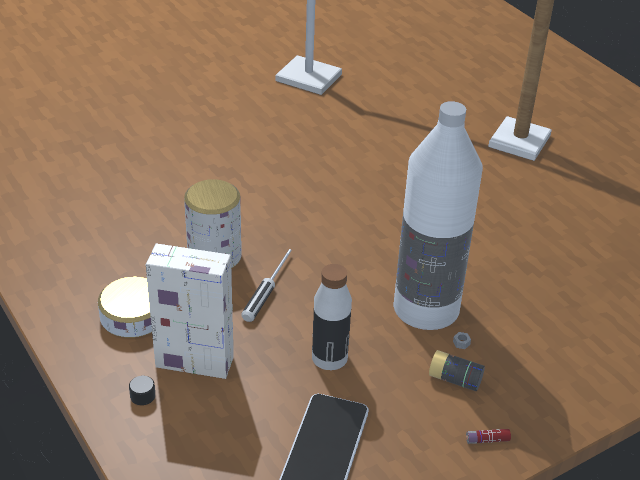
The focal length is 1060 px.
<question>Give me the range from the camera to the spot at (580, 291). In m, please.</question>
<answer>1.44</answer>
<question>Give me the range from the camera to the box seen at (191, 310). In m, please.</question>
<answer>1.23</answer>
<question>Give me the range from the camera to the spot at (212, 337). In m, please.</question>
<answer>1.25</answer>
<question>Give me the range from the camera to the battery seen at (456, 370). In m, please.</question>
<answer>1.28</answer>
<question>Give me the range from the camera to the cylinder seen at (142, 390). In m, please.</question>
<answer>1.25</answer>
<question>Give me the range from the camera to the screwdriver seen at (261, 295). In m, please.</question>
<answer>1.38</answer>
<question>What is the distance between the camera and the spot at (501, 104) (m)?</question>
<answer>1.80</answer>
<question>Depth to the spot at (460, 443), please. In m, please.</question>
<answer>1.23</answer>
